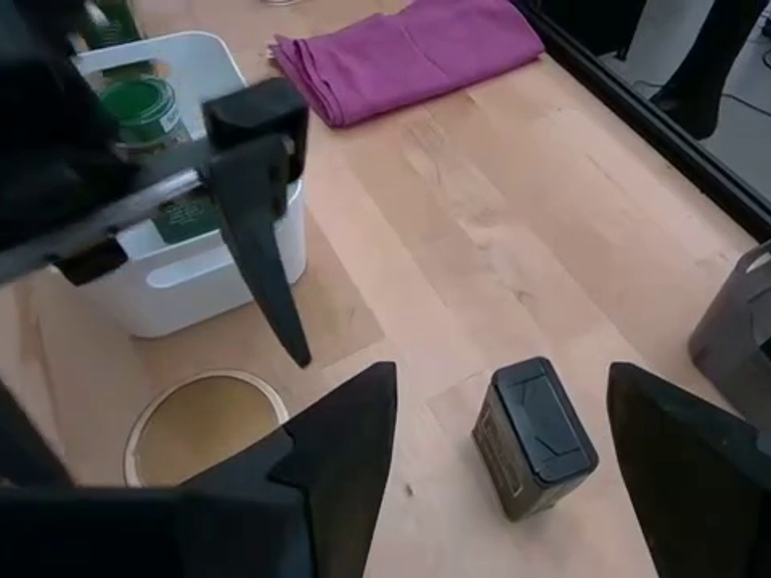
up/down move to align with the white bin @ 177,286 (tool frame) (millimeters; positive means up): -45
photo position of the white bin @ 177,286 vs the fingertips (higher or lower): higher
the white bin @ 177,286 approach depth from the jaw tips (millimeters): 182
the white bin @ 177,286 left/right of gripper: left
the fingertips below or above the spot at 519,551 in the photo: above
